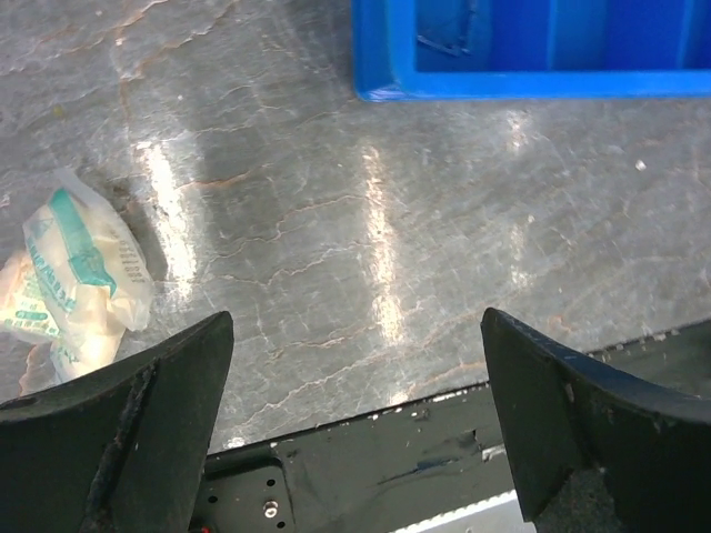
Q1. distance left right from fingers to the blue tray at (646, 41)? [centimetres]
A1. right: 17.2

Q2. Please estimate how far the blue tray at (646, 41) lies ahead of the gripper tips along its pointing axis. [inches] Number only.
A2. 7.4

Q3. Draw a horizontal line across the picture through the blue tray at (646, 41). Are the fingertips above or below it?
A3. below

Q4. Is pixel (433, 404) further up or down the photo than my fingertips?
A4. down

